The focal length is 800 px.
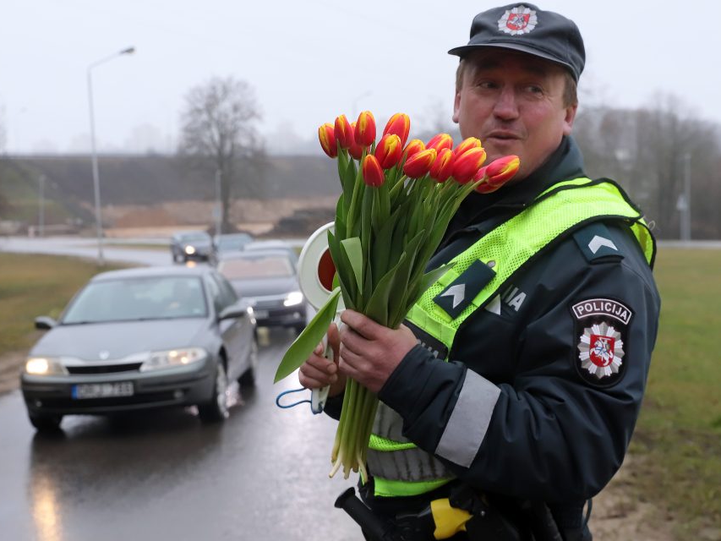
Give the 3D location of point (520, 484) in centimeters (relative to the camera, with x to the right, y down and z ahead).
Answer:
(35, 47, 175)

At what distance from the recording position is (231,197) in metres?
75.2

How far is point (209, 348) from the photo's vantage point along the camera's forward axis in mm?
8085

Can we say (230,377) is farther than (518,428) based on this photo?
Yes

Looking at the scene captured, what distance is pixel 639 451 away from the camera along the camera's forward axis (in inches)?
257

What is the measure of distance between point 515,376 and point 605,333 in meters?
0.25

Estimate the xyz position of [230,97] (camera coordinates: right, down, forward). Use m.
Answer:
(-11.10, -14.75, 68.73)

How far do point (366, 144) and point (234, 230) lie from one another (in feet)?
249

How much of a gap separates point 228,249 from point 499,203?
130ft

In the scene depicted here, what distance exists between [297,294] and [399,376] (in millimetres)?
12944

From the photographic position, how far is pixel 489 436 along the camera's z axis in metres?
1.75

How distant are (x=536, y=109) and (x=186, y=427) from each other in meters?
6.65

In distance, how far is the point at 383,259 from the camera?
1.81m

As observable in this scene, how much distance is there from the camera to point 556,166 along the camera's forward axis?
2.16 m

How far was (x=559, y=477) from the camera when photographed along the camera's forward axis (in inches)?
68.1

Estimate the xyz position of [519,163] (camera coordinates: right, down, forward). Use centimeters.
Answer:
(37, -25, 186)

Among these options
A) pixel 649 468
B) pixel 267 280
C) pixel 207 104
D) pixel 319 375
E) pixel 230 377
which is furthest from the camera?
pixel 207 104

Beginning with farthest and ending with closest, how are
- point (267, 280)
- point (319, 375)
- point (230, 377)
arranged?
point (267, 280)
point (230, 377)
point (319, 375)

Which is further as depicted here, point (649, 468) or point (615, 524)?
point (649, 468)

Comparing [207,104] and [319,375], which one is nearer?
[319,375]

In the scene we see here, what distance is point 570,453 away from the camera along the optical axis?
1724 millimetres

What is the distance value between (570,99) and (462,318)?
727 millimetres

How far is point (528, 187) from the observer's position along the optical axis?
83.3 inches
